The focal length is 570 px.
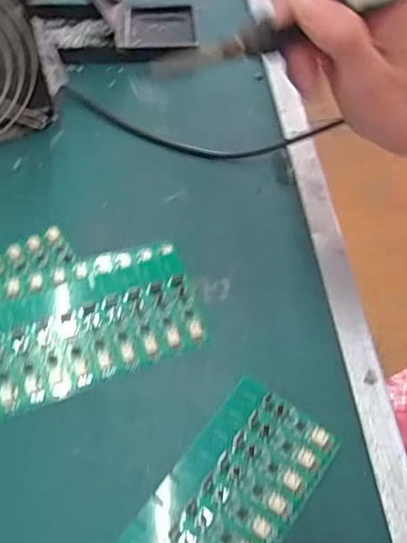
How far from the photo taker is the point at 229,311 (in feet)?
1.18

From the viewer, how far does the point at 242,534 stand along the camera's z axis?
28.5 cm

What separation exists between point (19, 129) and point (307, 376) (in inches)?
11.13

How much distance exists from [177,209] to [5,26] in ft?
0.54

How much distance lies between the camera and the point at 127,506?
29.2 cm

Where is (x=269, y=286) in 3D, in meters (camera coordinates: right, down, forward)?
(0.042, 0.010, 0.371)

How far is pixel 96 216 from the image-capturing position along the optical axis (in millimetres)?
402

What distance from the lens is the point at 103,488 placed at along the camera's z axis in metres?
0.30

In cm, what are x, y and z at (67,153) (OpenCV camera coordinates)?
(-10.5, -9.1, 43.4)

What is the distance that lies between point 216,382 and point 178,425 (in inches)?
1.30

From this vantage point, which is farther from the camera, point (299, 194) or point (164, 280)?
point (299, 194)

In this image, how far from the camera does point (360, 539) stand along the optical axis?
29.1 centimetres

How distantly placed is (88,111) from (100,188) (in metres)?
0.08

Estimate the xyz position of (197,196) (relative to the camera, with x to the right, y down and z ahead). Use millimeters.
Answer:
(-5, -54, 414)

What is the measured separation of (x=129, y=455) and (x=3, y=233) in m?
0.18

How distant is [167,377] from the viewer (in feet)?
1.09

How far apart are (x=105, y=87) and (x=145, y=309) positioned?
0.24m

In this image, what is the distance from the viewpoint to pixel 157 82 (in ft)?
1.61

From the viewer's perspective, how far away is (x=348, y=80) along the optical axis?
289 millimetres

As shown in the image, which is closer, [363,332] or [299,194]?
[363,332]
